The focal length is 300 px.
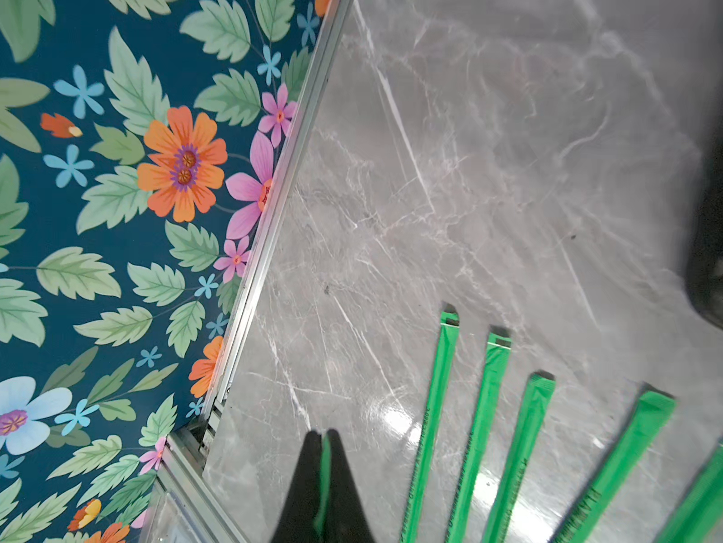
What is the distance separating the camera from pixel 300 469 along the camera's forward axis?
0.07 metres

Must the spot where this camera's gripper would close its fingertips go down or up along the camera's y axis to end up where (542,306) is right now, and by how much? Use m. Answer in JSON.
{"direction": "up", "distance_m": 0.029}

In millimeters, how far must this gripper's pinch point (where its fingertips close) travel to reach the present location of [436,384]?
171

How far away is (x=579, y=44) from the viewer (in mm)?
215

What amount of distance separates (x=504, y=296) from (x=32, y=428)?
439mm

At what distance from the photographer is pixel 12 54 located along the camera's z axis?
0.17 m

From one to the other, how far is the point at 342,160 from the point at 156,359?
31.2 centimetres

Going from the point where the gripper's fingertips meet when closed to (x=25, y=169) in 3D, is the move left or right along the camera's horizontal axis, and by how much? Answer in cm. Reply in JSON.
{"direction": "left", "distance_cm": 23.0}

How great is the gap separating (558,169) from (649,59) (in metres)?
0.07

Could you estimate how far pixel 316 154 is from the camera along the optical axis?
0.983 feet

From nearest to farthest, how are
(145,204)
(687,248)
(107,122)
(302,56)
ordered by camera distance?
(687,248)
(107,122)
(145,204)
(302,56)

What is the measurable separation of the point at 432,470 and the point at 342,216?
0.21 metres

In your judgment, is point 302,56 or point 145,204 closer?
point 145,204

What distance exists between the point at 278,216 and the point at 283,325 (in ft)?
0.37

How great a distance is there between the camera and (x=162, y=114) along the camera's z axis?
251mm

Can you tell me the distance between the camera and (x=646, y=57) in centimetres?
20.1

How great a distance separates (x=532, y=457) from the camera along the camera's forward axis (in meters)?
0.22

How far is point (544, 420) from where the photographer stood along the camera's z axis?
0.22 meters

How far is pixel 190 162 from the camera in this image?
0.946 ft

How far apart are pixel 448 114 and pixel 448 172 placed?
43mm

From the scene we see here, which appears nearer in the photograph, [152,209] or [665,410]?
[665,410]

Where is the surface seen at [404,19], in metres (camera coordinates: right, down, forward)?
(0.034, -0.200, 0.263)

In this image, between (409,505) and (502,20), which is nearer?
(502,20)

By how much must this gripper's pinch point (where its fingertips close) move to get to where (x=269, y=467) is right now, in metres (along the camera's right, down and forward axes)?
(-0.092, 0.152, 0.231)

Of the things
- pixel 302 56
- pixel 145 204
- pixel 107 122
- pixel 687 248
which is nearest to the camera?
pixel 687 248

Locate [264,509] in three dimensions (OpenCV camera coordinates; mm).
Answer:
(-110, 249, 328)

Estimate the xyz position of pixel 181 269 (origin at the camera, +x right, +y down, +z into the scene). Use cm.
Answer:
(-20.7, -0.2, 32.6)
